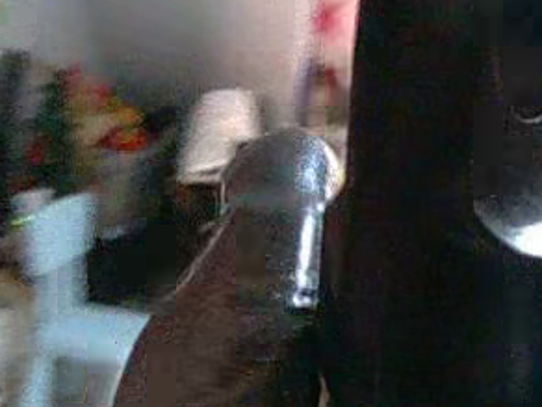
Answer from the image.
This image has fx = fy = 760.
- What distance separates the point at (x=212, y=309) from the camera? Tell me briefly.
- Around 0.07 m.
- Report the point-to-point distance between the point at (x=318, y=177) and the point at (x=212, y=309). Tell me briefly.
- approx 0.02 m
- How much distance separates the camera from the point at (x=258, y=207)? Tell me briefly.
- 0.08 m from the camera.
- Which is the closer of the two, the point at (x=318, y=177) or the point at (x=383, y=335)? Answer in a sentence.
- The point at (x=383, y=335) is nearer the lens.
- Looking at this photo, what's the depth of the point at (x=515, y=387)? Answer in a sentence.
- I'd estimate 0.06 m.
